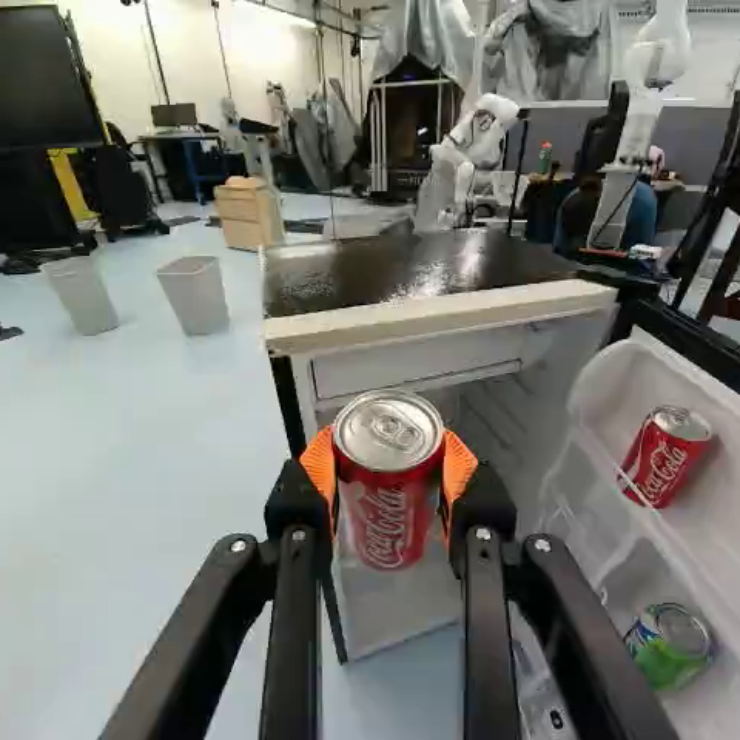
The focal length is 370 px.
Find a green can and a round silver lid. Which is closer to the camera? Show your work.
Green can: at (672, 646), depth ≈ 37.0 cm
Round silver lid: at (387, 430), depth ≈ 19.1 cm
Depths: 19.1 < 37.0
Answer: round silver lid
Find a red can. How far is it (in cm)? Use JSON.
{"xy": [672, 440], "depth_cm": 35.2}
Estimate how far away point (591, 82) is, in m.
3.468
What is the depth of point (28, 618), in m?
0.856
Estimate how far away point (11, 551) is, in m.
1.008
